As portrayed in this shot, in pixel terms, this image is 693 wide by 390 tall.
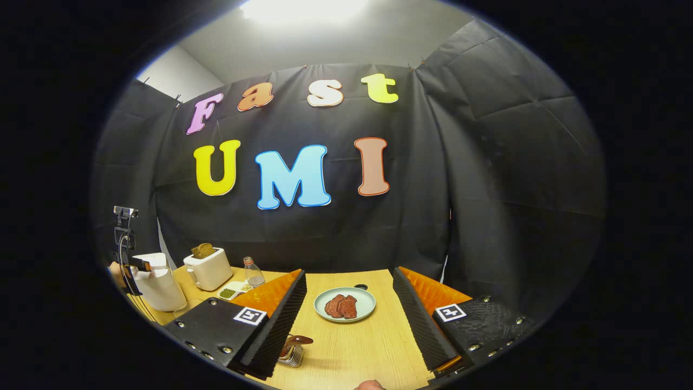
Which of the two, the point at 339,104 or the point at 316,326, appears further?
the point at 339,104

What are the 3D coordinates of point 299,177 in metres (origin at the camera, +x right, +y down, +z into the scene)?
(-0.216, -0.101, 0.747)

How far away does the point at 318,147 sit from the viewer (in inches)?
29.69

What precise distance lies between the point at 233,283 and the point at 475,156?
1169 millimetres

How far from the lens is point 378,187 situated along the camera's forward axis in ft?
2.533

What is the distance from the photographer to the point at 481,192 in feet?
1.635

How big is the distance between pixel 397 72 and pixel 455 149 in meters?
0.734

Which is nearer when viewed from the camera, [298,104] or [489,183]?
[489,183]

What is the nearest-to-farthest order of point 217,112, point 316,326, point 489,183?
point 316,326 < point 489,183 < point 217,112

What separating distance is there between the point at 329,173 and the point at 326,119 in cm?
31.4

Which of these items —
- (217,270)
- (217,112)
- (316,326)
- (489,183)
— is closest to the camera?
(316,326)

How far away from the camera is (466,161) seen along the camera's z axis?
56.8cm

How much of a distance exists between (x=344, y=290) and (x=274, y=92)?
1.140m

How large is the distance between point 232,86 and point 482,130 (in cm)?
143.1

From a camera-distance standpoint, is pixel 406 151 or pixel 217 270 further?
pixel 406 151

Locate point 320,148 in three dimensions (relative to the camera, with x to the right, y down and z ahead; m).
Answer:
(-0.126, -0.257, 0.754)

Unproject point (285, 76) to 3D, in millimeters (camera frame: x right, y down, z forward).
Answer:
(-386, -851, 766)

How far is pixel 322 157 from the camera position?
2.484 feet

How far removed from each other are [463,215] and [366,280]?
1.563 ft

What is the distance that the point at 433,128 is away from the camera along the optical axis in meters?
0.723

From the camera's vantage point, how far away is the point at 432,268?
676 millimetres

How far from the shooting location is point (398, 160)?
0.783 metres

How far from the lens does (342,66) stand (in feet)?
2.641
